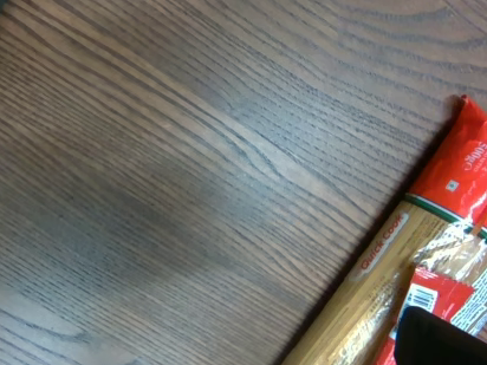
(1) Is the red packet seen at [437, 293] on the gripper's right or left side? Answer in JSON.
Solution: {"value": "right"}
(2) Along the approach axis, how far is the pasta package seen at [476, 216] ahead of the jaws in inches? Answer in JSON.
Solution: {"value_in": 4.4}
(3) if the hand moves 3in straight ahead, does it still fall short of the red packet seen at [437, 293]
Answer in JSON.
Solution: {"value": true}
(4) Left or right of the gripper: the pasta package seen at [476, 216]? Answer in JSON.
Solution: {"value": "right"}
